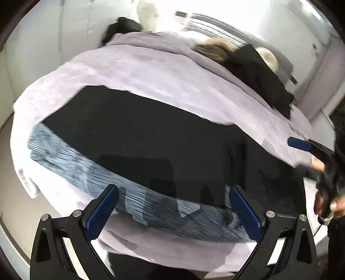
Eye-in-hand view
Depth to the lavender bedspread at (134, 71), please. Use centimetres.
29.3 cm.
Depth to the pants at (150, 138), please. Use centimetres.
18.8 cm.
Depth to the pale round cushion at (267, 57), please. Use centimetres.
107.4 cm.
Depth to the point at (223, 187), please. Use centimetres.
17.5 cm.
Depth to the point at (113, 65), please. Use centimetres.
29.2 cm.
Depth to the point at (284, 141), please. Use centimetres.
36.4 cm.
